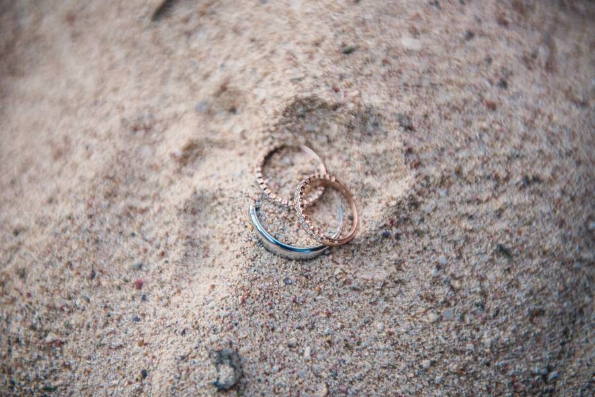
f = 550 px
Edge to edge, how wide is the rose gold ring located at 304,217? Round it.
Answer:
0.02m.
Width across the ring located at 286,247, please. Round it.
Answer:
0.02m.
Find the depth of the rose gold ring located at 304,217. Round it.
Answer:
0.14m.
